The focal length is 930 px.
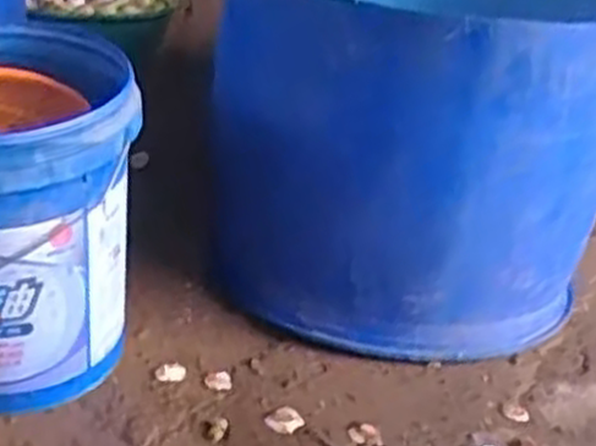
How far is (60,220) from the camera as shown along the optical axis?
99.2 centimetres

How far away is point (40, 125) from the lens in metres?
0.948

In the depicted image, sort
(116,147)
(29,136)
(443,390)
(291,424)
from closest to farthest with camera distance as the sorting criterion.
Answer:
(29,136) < (116,147) < (291,424) < (443,390)

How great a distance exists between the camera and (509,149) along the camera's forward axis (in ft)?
3.705

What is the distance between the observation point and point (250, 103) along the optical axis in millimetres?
1273

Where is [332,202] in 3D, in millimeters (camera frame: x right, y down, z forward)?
(46, -28, 1276)

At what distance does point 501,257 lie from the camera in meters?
1.227

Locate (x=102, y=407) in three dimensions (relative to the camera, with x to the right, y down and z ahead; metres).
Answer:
(-0.239, 0.225, 1.118)

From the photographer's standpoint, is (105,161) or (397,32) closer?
(105,161)

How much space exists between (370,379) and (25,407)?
44.6 cm

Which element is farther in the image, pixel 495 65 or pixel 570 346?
pixel 570 346

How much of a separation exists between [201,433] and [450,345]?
386 mm

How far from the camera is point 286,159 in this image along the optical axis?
4.249ft

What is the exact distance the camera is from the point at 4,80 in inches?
43.20

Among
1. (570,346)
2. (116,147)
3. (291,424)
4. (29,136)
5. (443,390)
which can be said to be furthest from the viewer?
(570,346)

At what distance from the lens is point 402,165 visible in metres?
1.195

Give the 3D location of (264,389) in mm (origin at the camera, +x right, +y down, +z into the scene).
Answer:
(-42, 213, 1182)

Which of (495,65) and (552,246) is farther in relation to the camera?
(552,246)

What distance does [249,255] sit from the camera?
1353 mm

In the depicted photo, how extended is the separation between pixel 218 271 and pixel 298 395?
0.271 meters

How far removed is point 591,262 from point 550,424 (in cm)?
56.5

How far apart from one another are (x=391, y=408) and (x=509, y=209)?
11.45 inches

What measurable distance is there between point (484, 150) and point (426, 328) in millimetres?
267
